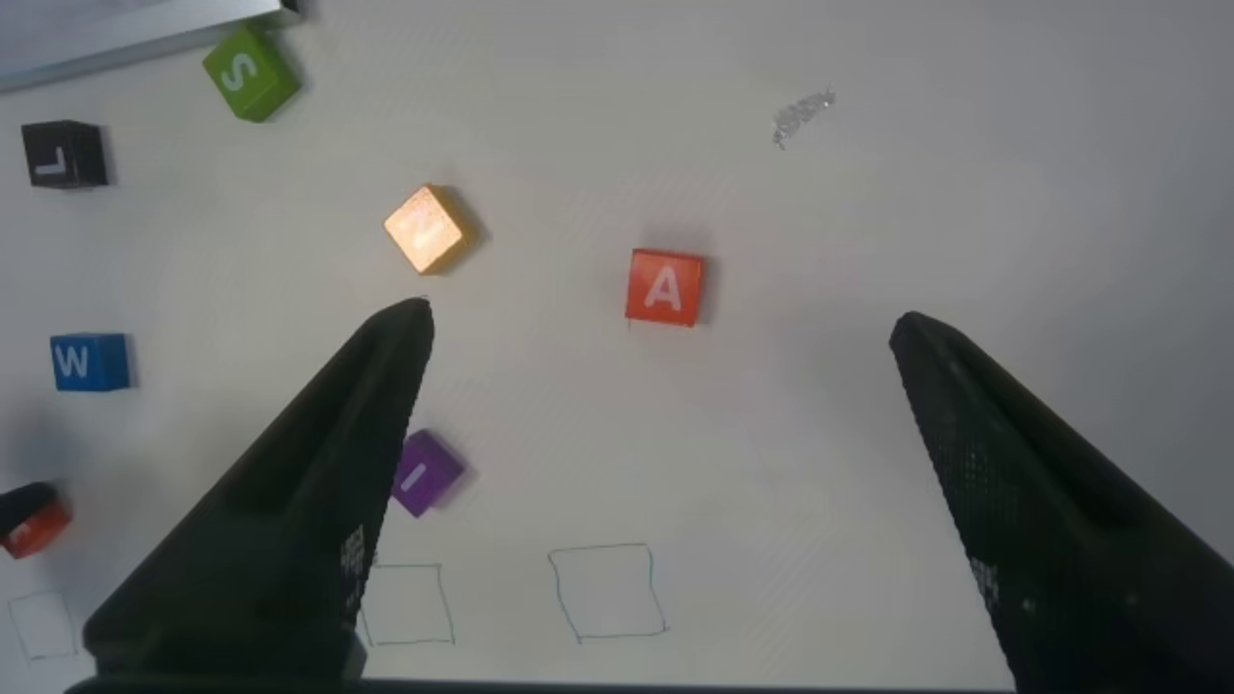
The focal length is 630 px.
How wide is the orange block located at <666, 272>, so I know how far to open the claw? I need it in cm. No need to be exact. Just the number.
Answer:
3
